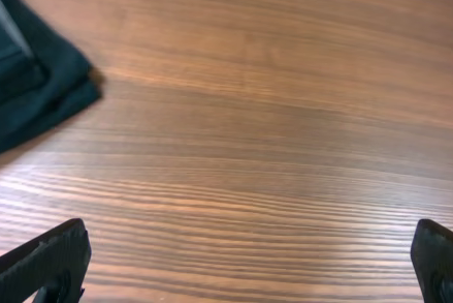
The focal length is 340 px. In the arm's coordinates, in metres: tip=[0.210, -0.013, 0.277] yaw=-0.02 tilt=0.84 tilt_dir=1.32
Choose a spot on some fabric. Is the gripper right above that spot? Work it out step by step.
Fabric: at (8, 84)
Going straight down, the gripper lands at: (183, 241)
Offset right in the picture ≈ -0.179 m
Offset up in the picture ≈ 0.138 m
Picture right, in the arm's axes = (cos(yaw), sin(yaw)) = (cos(-0.02), sin(-0.02)) = (1.000, -0.020)
Picture up, in the arm's axes = (-sin(yaw), cos(yaw)) = (0.020, 1.000)
Move = offset right × picture right + offset up × picture up = -0.179 × (1.000, -0.020) + 0.138 × (0.020, 1.000) = (-0.176, 0.142) m
Target = tip + move = (0.210, -0.013) + (-0.176, 0.142) = (0.034, 0.129) m
Length of the move = √((-0.176)² + 0.142²) = 0.226 m
Lined up (within 0.02 m)? 0.226 ≥ 0.02, so no
